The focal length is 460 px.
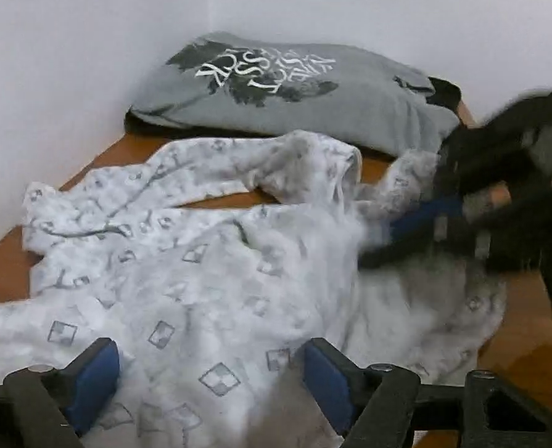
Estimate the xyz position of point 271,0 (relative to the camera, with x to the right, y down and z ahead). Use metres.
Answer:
(0.001, -0.358, 0.685)

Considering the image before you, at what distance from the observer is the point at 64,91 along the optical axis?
15.14 inches

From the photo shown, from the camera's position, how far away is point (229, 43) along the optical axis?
0.628 metres

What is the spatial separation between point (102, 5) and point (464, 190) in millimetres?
391

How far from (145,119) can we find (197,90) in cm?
7.0

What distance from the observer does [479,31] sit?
0.647 m

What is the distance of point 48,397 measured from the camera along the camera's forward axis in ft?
0.260

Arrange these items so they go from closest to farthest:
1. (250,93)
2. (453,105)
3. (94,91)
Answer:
(94,91) → (250,93) → (453,105)

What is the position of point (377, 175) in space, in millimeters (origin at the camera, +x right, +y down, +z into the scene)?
(95, -45, 424)

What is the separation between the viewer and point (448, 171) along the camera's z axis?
25.7 centimetres

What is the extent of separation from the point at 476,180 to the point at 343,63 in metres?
0.419

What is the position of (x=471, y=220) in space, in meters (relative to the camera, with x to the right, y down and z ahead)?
(0.094, -0.002, 0.209)

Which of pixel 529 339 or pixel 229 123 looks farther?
pixel 229 123

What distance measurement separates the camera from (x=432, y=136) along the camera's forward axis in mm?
436

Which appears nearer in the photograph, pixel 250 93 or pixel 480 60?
pixel 250 93

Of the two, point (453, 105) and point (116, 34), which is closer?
point (116, 34)

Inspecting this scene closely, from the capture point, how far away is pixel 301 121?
0.461 meters

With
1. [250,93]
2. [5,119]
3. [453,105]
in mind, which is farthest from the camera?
[453,105]

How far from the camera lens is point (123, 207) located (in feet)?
1.115

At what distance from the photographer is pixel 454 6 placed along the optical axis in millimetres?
635

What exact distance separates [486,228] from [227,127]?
0.328 meters

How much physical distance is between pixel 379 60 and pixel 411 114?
0.823ft

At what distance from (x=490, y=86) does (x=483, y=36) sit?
0.279ft
